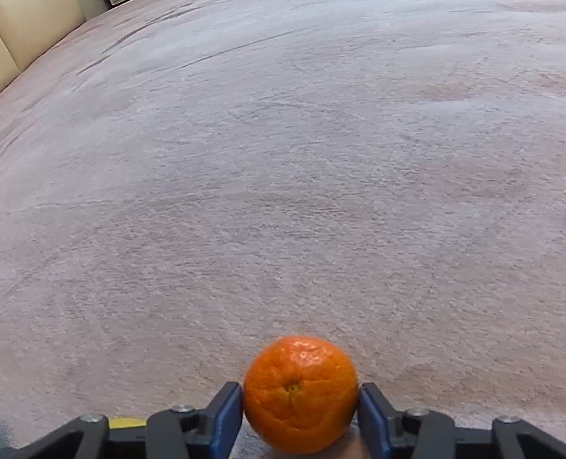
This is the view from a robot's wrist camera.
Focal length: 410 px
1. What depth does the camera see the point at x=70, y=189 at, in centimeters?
About 38.2 centimeters.
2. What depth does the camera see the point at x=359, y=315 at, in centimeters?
About 19.0 centimeters.
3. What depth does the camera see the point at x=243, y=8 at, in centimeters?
About 66.9 centimeters.
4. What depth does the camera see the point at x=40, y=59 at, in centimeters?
About 120.8 centimeters.
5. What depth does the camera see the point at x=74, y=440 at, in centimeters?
About 7.5 centimeters.
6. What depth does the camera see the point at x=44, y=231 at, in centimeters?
About 34.7 centimeters.
